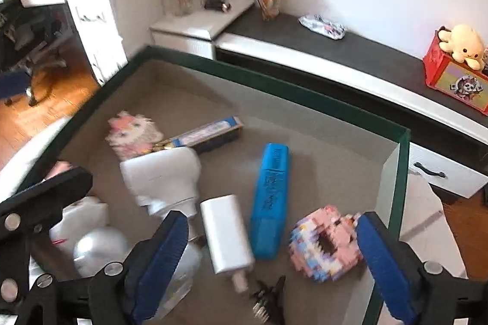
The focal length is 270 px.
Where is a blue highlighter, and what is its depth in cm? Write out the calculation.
Location: (270, 199)
Edges: (253, 199), (287, 204)
Apparent size = sqrt((287 - 253)**2 + (204 - 199)**2) = 34 px
Physical size ~ 2.7 cm
Distance = focal length * physical size / apparent size = 270 * 2.7 / 34 = 21.4 cm
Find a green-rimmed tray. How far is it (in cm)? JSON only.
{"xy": [399, 179], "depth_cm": 19.0}
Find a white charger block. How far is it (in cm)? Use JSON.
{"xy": [227, 240], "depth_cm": 15.9}
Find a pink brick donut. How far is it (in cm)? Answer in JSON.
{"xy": [326, 250], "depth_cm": 17.5}
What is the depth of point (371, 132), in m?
0.227
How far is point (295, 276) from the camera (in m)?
0.183
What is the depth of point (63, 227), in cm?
13.9
